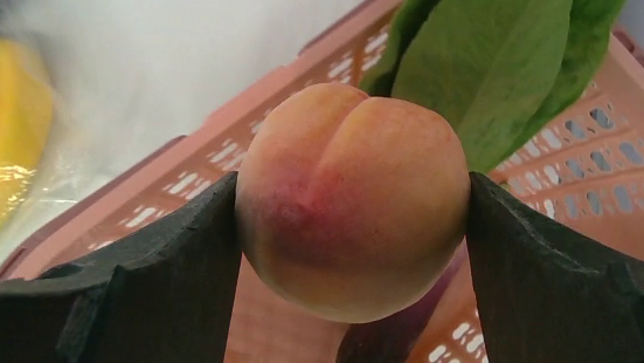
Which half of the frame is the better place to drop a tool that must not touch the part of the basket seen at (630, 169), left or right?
left

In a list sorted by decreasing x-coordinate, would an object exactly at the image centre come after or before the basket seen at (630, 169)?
after

